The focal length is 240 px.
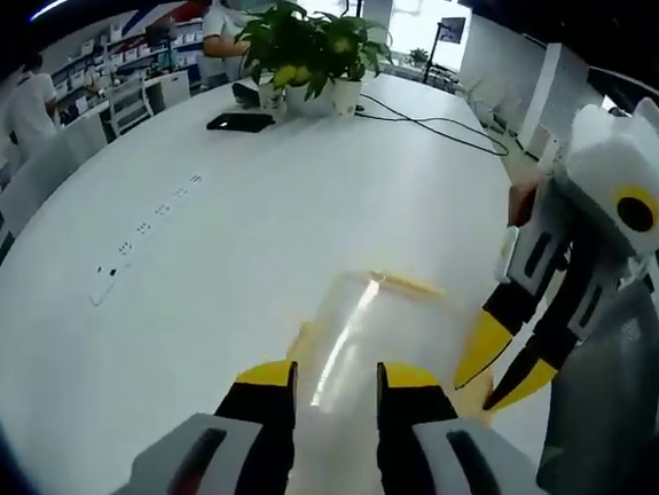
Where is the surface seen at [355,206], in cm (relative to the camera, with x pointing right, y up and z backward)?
(3.6, 5.7, -33.5)

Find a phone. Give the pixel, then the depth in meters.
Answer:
(241,122), 0.506 meters

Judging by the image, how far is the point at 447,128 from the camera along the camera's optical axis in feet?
2.12

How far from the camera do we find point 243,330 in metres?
0.21

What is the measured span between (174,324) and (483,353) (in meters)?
0.26

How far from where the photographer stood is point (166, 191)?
334mm

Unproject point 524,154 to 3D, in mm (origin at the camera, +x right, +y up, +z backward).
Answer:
(3535, 1730, -3111)

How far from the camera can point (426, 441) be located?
0.04 meters

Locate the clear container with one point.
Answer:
(376, 321)

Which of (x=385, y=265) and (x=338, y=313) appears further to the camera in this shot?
(x=385, y=265)

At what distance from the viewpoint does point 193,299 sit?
0.22 metres

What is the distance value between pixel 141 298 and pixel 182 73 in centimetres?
321.0

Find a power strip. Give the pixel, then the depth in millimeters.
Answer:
(147, 230), 277 millimeters

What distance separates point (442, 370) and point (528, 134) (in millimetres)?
5024

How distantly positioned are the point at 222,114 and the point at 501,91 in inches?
160.28

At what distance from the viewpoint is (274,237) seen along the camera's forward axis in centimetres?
28.6

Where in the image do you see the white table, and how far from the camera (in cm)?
(204, 265), 25.1 cm

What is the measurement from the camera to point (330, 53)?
410mm

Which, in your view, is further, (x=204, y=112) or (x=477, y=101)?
(x=477, y=101)

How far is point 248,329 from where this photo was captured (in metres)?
0.21

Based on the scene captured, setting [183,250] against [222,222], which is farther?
[222,222]
